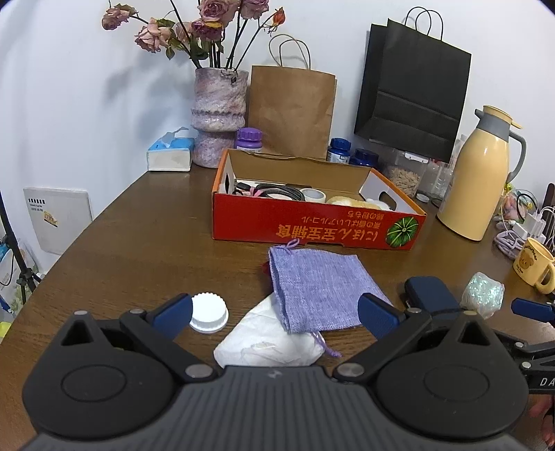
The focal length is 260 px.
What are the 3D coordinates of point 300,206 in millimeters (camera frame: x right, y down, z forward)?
(31, -32, 330)

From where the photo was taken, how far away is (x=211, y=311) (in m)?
0.23

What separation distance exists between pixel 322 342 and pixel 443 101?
0.63 meters

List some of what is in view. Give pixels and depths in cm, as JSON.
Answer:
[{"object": "table", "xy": [139, 243], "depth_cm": 32.0}, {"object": "white bottle cap", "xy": [208, 314], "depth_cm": 22.3}, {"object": "purple pouch", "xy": [319, 288], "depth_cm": 26.3}, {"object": "crumpled white cloth", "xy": [264, 343], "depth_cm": 20.5}]

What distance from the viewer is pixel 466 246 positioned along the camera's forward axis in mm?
452

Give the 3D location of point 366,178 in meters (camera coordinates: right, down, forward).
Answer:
(0.207, -0.122, 0.559)

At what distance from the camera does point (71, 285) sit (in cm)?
23.0

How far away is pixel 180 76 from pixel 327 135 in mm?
420

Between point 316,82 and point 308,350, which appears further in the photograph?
point 316,82

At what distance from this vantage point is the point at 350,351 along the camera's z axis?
22.5cm

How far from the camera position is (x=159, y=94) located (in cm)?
59.2

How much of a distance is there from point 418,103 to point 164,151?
0.61 meters

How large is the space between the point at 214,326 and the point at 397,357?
0.615ft

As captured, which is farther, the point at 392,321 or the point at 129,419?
the point at 392,321

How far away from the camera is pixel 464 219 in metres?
0.47

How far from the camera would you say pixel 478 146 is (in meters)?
0.41

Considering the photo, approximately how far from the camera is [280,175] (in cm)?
54.2
